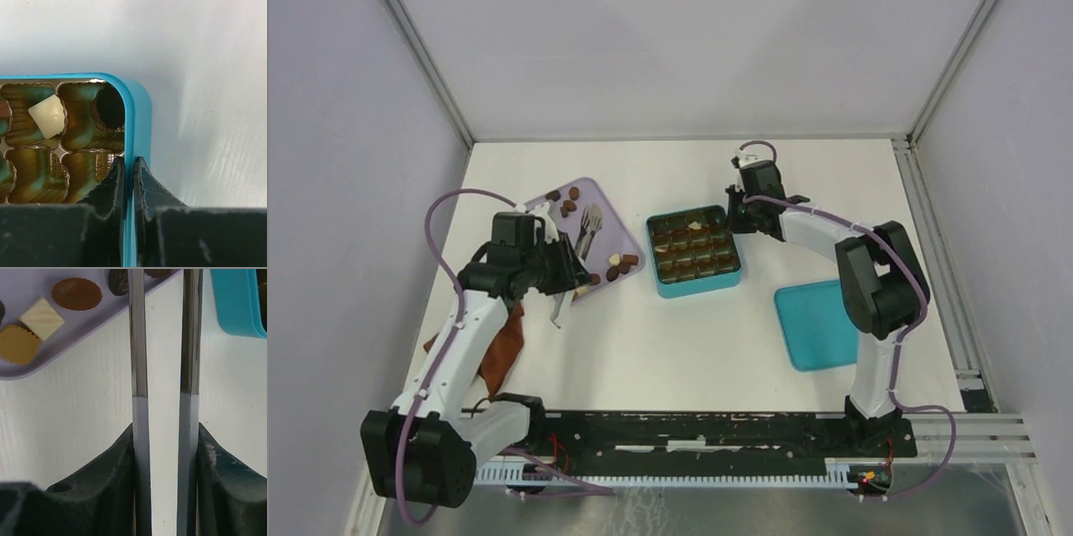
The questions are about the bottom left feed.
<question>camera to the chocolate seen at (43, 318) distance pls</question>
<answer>8.7 inches or so.</answer>
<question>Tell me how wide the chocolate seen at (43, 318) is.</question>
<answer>It measures about 0.9 inches.</answer>
